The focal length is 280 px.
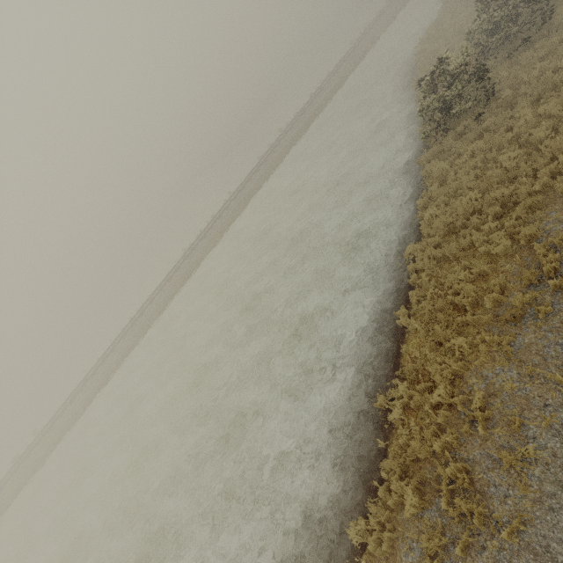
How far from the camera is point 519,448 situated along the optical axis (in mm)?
5332

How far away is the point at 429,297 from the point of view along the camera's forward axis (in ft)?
29.5

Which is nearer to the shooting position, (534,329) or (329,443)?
(534,329)

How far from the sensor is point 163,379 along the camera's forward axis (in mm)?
19656

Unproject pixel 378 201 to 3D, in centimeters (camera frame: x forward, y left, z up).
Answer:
(1477, -510, 422)

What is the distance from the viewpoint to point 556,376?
5836 millimetres

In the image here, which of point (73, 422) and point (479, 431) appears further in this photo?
point (73, 422)

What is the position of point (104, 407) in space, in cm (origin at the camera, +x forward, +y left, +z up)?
(2389, 1504, -1071)

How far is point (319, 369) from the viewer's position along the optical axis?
10836mm

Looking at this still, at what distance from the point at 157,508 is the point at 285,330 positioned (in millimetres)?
9605

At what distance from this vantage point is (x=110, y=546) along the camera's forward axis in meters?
13.0

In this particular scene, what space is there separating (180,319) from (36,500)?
17.2 m

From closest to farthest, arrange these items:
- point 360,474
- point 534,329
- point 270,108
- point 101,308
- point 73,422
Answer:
point 534,329 < point 360,474 < point 73,422 < point 101,308 < point 270,108

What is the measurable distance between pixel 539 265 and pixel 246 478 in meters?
11.4

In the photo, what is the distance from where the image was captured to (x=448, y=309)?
8.63m

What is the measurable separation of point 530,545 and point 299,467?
5719 mm

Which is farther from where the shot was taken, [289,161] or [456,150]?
[289,161]

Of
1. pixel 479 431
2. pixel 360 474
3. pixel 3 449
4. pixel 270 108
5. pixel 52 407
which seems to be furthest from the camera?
pixel 270 108

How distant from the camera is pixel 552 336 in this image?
21.1ft
